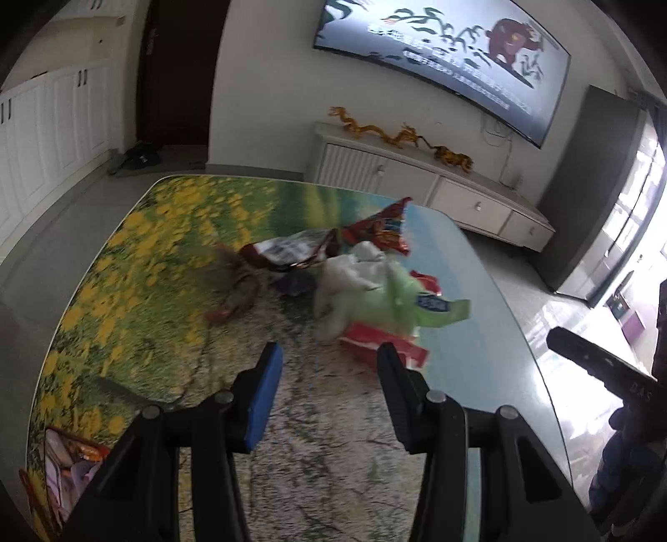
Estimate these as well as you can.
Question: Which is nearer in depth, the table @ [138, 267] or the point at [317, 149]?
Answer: The table @ [138, 267].

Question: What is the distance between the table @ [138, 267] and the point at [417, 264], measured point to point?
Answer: 33.5 cm.

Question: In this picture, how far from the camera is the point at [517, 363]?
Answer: 23.8 cm.

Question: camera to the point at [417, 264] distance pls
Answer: 32.3 cm.

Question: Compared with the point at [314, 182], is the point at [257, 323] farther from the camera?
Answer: No.

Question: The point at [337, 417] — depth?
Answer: 16.7 cm.

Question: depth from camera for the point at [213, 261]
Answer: 24.7 cm.

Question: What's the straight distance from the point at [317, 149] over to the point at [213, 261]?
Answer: 97.9 cm.

